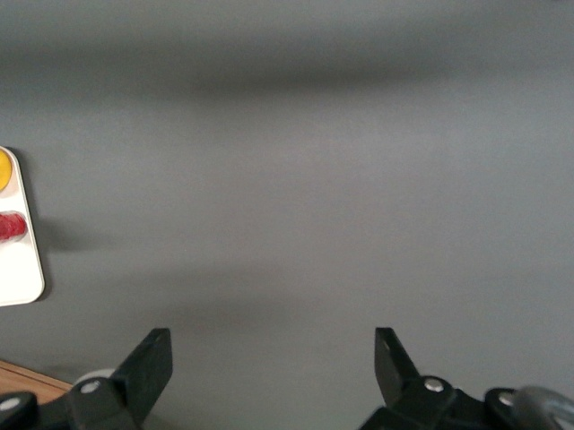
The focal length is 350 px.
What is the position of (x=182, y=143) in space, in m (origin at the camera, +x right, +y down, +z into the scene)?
(-0.176, -0.117, 0.560)

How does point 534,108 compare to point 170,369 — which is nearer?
point 170,369

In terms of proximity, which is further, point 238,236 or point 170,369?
point 238,236

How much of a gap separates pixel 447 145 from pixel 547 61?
20.7 centimetres

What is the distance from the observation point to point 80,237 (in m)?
0.575

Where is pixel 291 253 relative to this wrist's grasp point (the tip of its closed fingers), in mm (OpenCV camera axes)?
(9, 12, 430)

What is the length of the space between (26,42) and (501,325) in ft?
3.014

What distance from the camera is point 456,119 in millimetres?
563

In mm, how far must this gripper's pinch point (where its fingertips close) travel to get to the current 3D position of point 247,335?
477

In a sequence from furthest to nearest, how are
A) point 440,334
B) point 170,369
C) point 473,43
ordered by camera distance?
point 440,334 → point 473,43 → point 170,369

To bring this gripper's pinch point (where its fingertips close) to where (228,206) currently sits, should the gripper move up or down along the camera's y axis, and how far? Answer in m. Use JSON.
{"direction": "up", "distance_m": 0.068}

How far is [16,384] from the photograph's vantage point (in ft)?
1.868

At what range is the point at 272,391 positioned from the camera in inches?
24.16

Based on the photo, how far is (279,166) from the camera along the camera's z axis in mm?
567

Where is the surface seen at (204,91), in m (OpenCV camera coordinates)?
(-0.138, -0.198, 0.551)

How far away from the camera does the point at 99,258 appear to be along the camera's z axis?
58.0 cm

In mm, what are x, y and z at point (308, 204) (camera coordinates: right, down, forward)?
(30, -18, 575)

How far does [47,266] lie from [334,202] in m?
0.495

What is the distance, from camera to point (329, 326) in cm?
60.1

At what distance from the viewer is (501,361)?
0.614 metres

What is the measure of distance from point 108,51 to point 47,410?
0.588 metres

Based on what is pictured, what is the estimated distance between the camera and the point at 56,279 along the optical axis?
58.3 cm

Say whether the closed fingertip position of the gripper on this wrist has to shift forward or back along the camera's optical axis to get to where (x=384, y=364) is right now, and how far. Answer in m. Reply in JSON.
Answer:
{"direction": "back", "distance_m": 0.039}

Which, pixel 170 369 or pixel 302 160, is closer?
pixel 170 369

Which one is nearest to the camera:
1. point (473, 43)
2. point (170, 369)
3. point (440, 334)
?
point (170, 369)

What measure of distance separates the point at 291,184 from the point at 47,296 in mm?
461

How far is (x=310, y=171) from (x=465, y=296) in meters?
0.347
